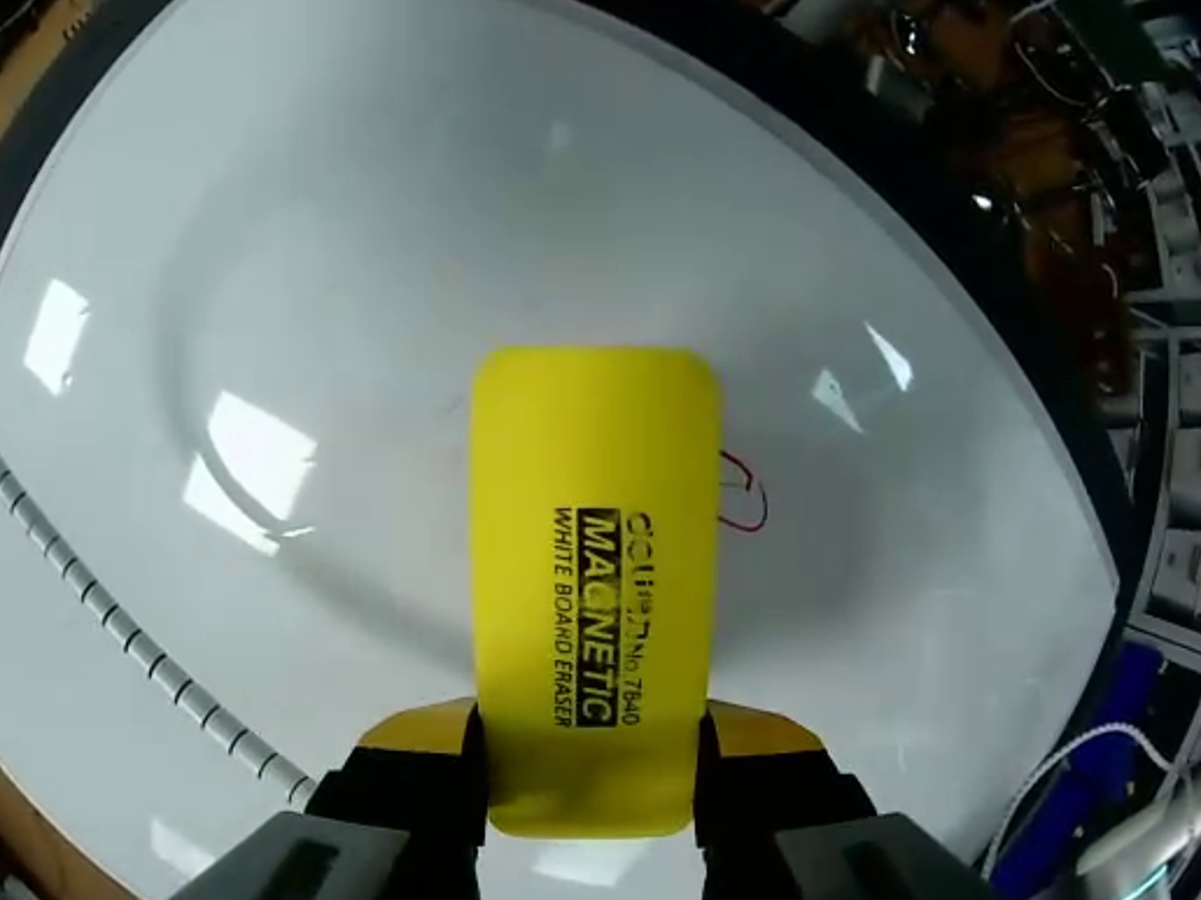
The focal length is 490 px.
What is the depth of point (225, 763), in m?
0.144
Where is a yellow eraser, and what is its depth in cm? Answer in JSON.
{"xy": [591, 437], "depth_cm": 8.5}
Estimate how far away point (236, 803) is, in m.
0.146
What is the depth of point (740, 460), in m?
0.166
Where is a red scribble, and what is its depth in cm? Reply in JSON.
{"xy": [735, 460], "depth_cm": 16.5}
